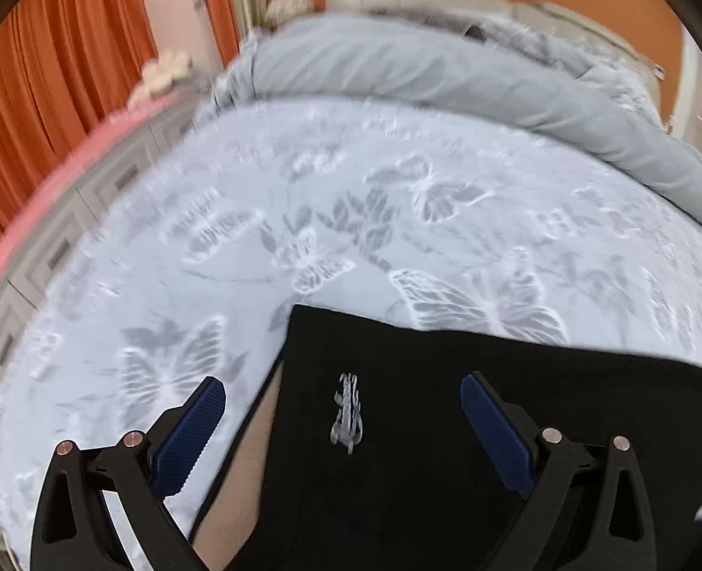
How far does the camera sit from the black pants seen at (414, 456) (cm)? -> 14.7 cm
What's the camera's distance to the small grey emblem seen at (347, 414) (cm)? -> 16.6 cm
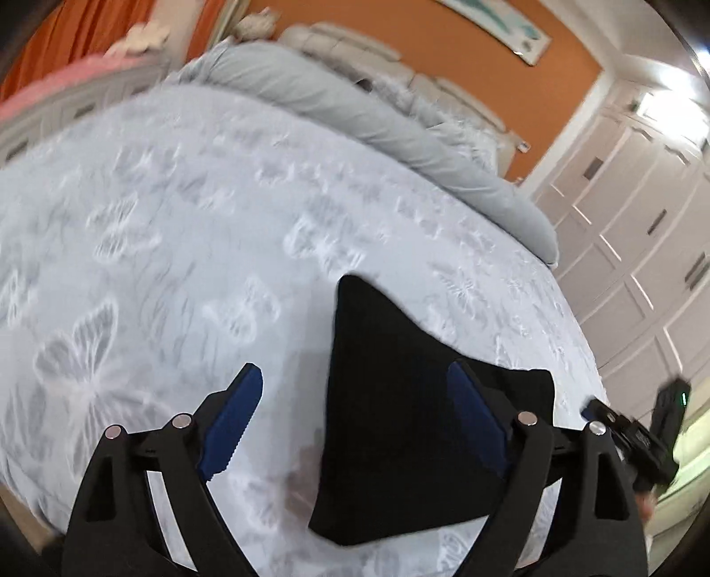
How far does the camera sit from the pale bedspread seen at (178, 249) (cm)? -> 25.7 cm
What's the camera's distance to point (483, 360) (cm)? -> 37.2 cm
